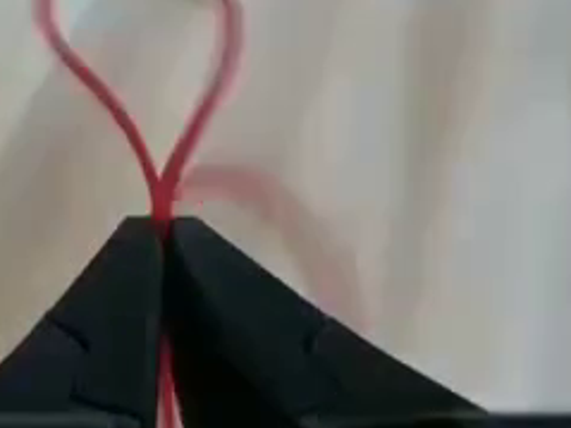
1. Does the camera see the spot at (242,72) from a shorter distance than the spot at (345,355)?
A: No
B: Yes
A
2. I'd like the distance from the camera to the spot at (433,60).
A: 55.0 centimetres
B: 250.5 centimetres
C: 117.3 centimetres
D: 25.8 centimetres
D
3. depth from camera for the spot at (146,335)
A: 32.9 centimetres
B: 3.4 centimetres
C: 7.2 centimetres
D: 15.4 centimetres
C
